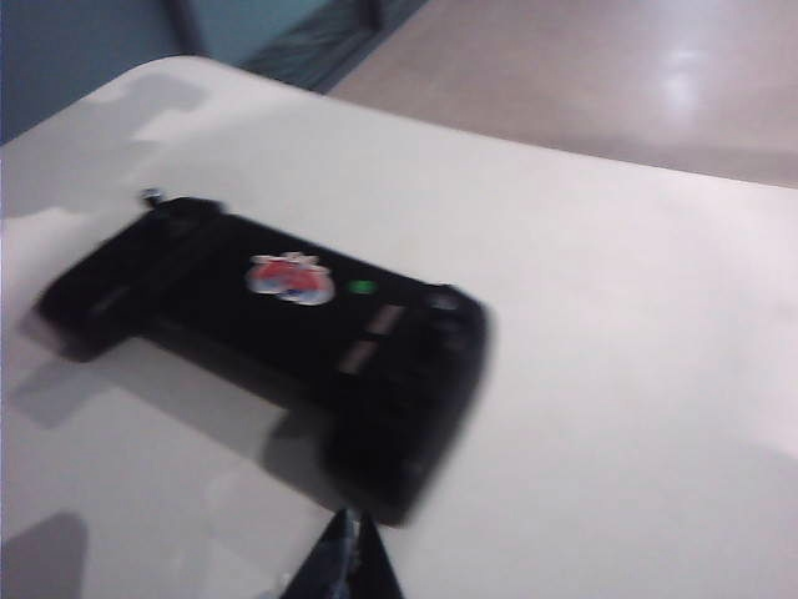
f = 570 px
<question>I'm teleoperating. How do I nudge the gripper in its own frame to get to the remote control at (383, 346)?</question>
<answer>0.4 cm left; 7.1 cm down; 14.5 cm forward</answer>
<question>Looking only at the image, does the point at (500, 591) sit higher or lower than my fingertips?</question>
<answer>lower</answer>
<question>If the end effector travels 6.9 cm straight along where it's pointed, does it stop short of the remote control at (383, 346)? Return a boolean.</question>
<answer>true</answer>
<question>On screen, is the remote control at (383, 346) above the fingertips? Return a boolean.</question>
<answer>true</answer>
